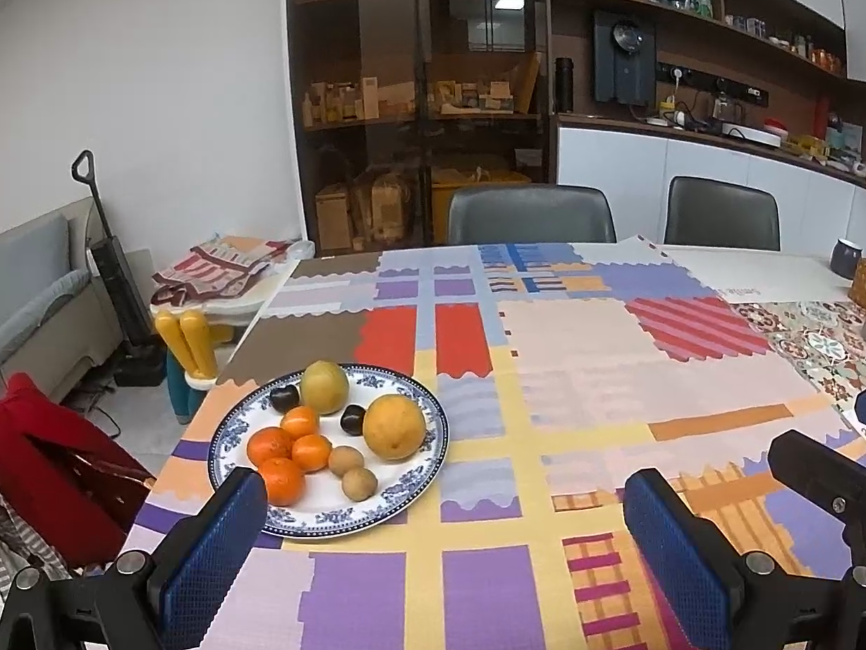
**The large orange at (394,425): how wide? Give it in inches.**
About 2.0 in.

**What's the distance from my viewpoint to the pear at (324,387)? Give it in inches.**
Depth: 15.7 in.

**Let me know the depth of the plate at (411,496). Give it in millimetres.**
The camera is 314 mm from the plate at (411,496).

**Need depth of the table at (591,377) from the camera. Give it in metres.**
It's 0.458 m away.

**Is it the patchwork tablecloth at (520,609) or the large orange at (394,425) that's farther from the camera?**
The large orange is deeper.

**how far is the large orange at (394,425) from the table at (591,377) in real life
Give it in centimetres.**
Just about 23.4 cm.

